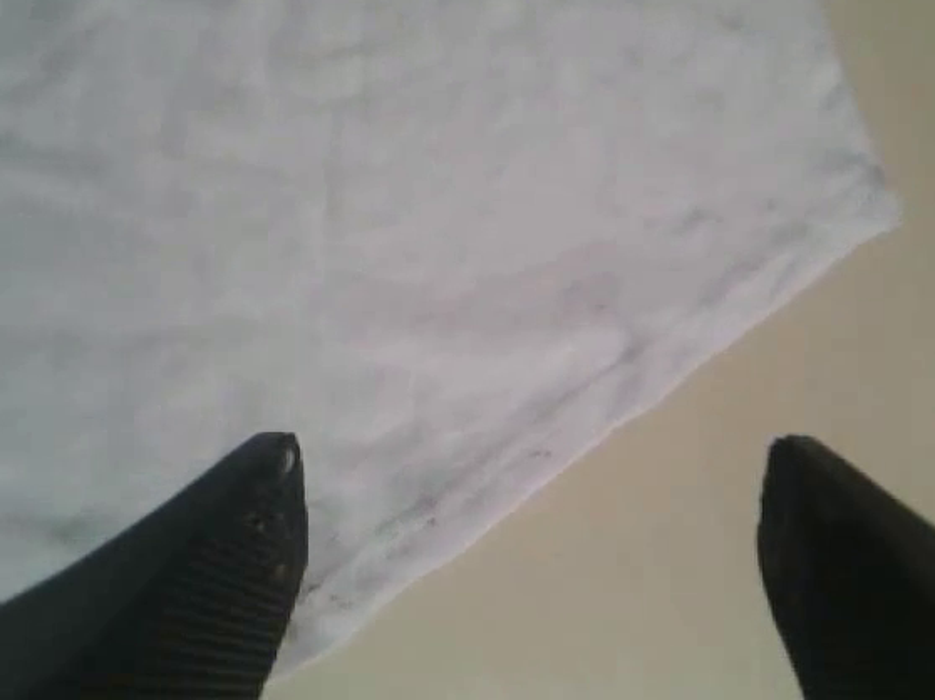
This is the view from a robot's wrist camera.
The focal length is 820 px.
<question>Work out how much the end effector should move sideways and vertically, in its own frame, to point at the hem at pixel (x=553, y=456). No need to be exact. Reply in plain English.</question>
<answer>The alignment correction needed for the hem at pixel (x=553, y=456) in gripper coordinates is 9 millimetres right and 85 millimetres down.</answer>
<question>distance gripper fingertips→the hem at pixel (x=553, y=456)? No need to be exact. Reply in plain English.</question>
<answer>Measured from the fingertips, the hem at pixel (x=553, y=456) is 161 millimetres away.</answer>
